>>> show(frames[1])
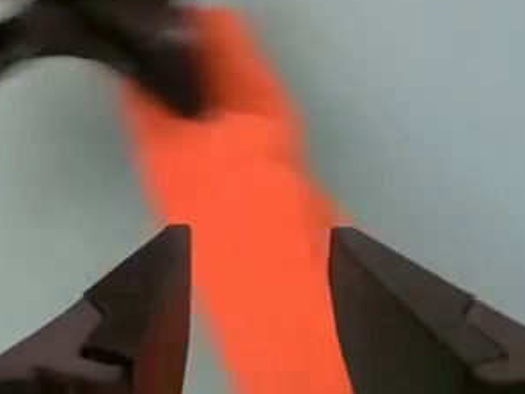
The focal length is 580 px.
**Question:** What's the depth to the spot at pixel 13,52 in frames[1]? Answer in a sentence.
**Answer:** The estimated depth of the spot at pixel 13,52 in frames[1] from the camera is 25.9 cm.

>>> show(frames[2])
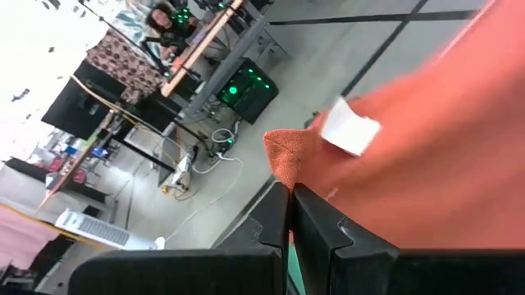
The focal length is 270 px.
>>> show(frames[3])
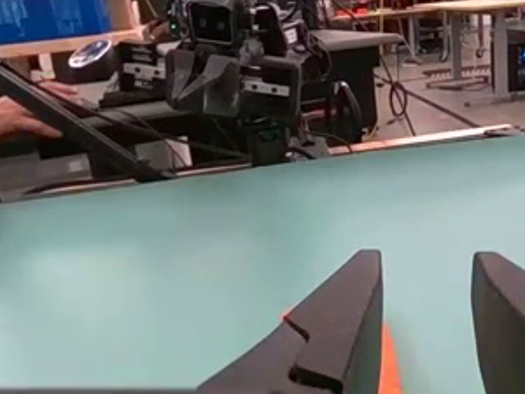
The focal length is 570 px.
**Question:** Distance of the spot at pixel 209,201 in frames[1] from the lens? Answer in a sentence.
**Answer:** The z-distance from the camera to the spot at pixel 209,201 in frames[1] is 26.0 cm.

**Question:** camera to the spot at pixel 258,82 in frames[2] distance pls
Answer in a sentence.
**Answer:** The depth at the spot at pixel 258,82 in frames[2] is 248.4 cm.

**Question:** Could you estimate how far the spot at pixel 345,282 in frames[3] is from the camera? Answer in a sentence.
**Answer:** The distance between the lens and the spot at pixel 345,282 in frames[3] is 8.7 cm.

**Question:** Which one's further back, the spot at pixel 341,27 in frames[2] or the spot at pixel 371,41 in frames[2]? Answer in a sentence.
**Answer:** Comparing the spot at pixel 341,27 in frames[2] with the spot at pixel 371,41 in frames[2], the object at greater depth is the spot at pixel 341,27 in frames[2].

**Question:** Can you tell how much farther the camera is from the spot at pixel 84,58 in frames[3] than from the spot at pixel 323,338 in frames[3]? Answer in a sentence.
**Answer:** Measured from the camera, the spot at pixel 84,58 in frames[3] sits behind the spot at pixel 323,338 in frames[3] by 109.6 cm.

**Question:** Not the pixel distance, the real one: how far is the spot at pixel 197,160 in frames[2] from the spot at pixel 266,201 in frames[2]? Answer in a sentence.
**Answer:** The real-world distance between the spot at pixel 197,160 in frames[2] and the spot at pixel 266,201 in frames[2] is approximately 288.0 cm.

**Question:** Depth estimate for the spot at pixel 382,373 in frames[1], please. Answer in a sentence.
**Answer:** Seen from the camera, the spot at pixel 382,373 in frames[1] lies at a depth of 8.3 cm.

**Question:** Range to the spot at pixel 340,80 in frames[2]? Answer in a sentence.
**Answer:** The distance from the camera to the spot at pixel 340,80 in frames[2] is 192.8 cm.

